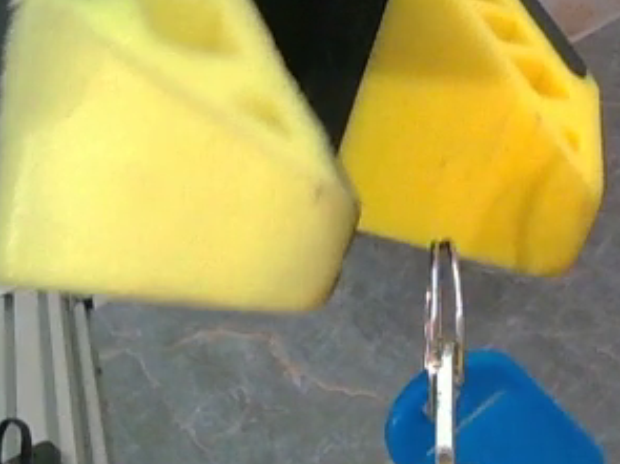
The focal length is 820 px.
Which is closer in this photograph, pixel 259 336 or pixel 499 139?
pixel 499 139

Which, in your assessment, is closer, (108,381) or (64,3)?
(64,3)

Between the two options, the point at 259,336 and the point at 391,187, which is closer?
the point at 391,187

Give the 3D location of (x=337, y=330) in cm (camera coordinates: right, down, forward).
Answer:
(1.9, 6.6, 55.8)

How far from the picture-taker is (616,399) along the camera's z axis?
0.424 meters

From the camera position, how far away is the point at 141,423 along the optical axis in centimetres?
57.0

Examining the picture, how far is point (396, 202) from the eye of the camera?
143mm

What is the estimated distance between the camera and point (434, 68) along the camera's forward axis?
0.135 meters

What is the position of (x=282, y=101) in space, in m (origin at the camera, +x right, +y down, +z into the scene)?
(-0.003, -0.014, 0.090)

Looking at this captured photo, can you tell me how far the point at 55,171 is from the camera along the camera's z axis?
8.8 centimetres

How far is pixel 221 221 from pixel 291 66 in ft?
0.277

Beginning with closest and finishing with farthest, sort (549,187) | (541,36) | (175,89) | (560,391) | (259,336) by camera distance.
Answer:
1. (175,89)
2. (549,187)
3. (541,36)
4. (560,391)
5. (259,336)

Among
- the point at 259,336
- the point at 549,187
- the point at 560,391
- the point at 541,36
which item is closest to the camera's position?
the point at 549,187

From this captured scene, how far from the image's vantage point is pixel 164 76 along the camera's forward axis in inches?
3.28

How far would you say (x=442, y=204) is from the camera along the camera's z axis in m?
0.133

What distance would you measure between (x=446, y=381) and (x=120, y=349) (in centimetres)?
57.1

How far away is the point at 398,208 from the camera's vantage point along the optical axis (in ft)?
0.467

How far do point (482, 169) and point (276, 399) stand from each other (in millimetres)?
426

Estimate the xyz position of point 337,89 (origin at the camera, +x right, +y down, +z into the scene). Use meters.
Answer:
(0.005, -0.027, 0.157)

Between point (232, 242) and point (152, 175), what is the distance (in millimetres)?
10

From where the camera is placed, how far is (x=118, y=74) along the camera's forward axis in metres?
0.084

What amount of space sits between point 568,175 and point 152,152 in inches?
2.31

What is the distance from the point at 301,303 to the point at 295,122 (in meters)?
0.019
